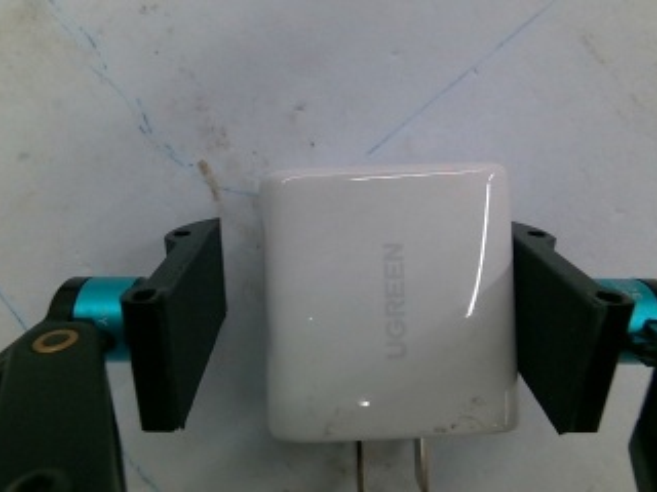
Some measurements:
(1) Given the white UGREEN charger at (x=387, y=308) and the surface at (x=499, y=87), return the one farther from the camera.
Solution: The surface at (x=499, y=87).
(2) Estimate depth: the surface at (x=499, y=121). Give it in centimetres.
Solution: 10.9cm.
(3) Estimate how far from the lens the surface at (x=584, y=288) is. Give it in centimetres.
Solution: 6.7cm.
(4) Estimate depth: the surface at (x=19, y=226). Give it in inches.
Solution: 4.1in.
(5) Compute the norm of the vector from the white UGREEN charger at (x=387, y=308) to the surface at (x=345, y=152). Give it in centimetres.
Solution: 4.2cm.
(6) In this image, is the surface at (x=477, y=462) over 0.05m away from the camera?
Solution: Yep.
